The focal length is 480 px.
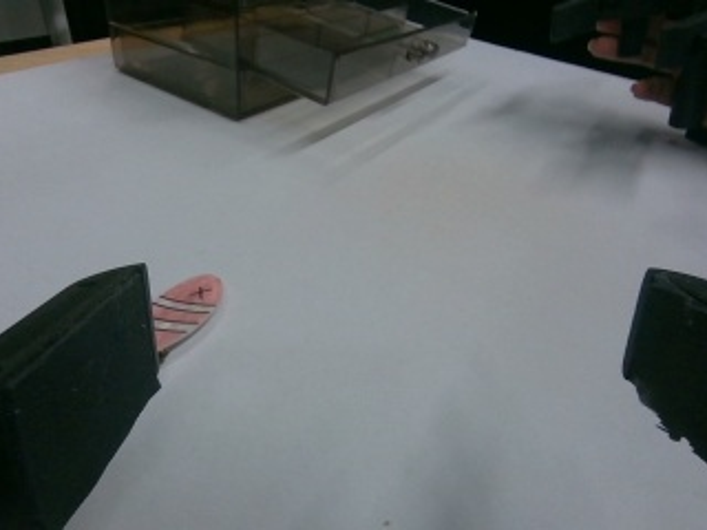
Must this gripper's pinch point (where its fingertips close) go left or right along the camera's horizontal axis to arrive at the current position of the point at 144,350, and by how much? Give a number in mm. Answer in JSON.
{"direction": "left", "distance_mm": 44}

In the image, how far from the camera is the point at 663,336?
0.258 feet

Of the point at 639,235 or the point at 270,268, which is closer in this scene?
the point at 270,268

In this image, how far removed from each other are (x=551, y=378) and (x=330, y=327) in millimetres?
91

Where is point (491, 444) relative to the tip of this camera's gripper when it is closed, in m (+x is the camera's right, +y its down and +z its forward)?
(0.040, 0.054, 0.052)

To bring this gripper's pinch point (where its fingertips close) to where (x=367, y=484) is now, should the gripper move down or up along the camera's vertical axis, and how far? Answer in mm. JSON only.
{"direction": "down", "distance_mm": 61}

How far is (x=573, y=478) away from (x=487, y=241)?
0.132 m

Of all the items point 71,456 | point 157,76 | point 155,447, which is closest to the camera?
point 71,456

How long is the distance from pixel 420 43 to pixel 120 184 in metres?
0.241

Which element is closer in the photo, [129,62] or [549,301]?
[549,301]

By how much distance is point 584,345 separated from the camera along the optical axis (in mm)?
209

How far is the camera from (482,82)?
47.6 centimetres

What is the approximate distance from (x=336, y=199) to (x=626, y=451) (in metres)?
0.182

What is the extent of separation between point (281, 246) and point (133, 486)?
0.125m

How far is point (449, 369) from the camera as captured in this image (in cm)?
18.9

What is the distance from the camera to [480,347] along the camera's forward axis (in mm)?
200

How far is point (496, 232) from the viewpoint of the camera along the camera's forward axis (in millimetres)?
269

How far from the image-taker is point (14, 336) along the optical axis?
6.3 centimetres

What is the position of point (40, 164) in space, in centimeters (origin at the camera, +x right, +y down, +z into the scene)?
(-17.6, -5.6, 26.4)

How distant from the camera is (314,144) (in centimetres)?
32.5

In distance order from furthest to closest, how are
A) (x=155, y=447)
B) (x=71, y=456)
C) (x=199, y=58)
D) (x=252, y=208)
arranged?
(x=199, y=58) → (x=252, y=208) → (x=155, y=447) → (x=71, y=456)

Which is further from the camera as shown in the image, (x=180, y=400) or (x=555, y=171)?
(x=555, y=171)

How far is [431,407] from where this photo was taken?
0.174 meters

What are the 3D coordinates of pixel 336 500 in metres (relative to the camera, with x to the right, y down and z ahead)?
(-0.005, 0.071, 0.144)

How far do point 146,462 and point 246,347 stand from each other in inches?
2.10

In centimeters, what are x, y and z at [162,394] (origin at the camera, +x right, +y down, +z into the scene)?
(-6.6, 4.5, 16.4)

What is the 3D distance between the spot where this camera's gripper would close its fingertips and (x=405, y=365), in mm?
81
